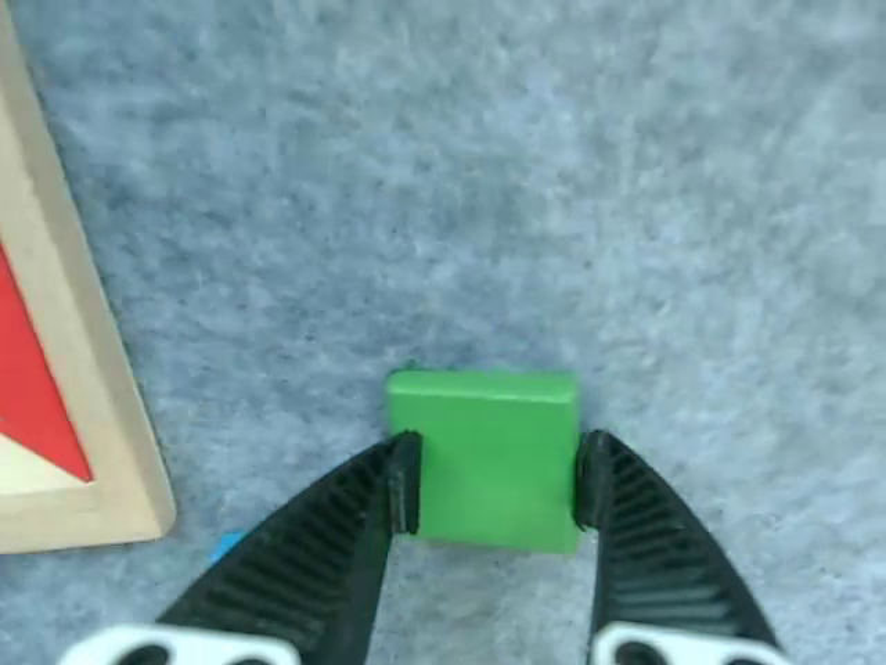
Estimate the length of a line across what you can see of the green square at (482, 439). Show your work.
Actual size ≈ 3.5 cm
Edges: (481, 544), (484, 373)
Apparent size = √((484 - 481)² + (544 - 373)²) = 171 px
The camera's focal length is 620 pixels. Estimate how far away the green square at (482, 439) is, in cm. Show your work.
Depth = focal length × actual size / apparent size = 620 × 3.5 / 171 = 12.7 cm
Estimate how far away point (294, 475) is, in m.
0.131
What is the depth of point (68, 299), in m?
0.111
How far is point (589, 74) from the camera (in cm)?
10.1
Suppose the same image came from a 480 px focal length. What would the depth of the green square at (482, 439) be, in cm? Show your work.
Depth = focal length × actual size / apparent size = 480 × 3.5 / 171 = 9.8 cm
